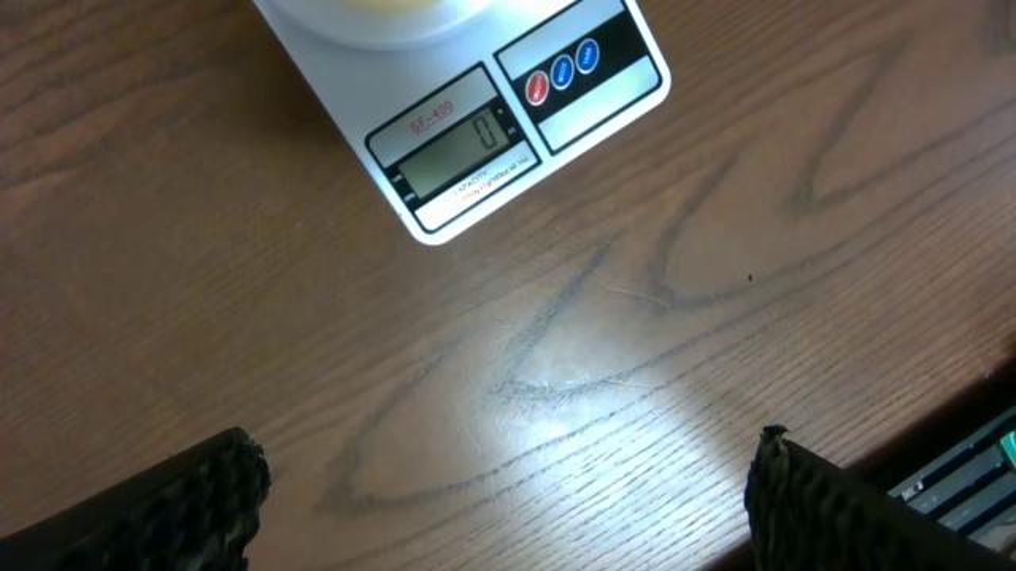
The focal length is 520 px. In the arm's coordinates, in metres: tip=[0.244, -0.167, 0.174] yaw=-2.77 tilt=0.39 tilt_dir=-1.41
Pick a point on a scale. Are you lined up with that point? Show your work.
Scale: at (473, 89)
Where the gripper would land: (480, 323)
Offset right in the image ≈ -0.005 m
Offset up in the image ≈ 0.115 m
Image right, in the arm's axes = (cos(yaw), sin(yaw)) = (cos(-2.77), sin(-2.77)) = (-0.932, -0.363)
Image up, in the arm's axes = (-sin(yaw), cos(yaw)) = (0.363, -0.932)
Move = offset right * image right + offset up * image up = -0.005 * (-0.932, -0.363) + 0.115 * (0.363, -0.932) = (0.046, -0.105) m
Target = tip + move = (0.244, -0.167) + (0.046, -0.105) = (0.290, -0.272) m
Length of the move = sqrt(0.046^2 + (-0.105)^2) = 0.115 m
Lined up (within 0.02 m)? 0.115 >= 0.02, so no
